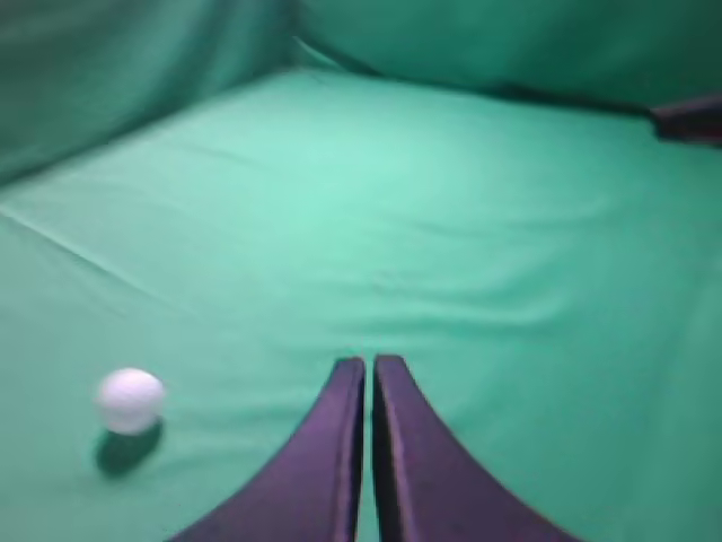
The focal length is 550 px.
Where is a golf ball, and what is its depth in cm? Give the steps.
Location: (131, 394)
Opposite edges: (121, 433), (137, 370)
Size in pixels = √((137 − 121)² + (433 − 370)²) = 65 px
Physical size ≈ 3.9 cm
Depth = focal length × physical size ÷ size in pixels = 550 × 3.9 ÷ 65 = 33.0 cm
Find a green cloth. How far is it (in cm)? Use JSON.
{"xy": [317, 217], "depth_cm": 56.5}
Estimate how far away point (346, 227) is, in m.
0.549
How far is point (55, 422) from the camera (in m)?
0.373
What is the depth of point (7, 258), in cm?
52.2
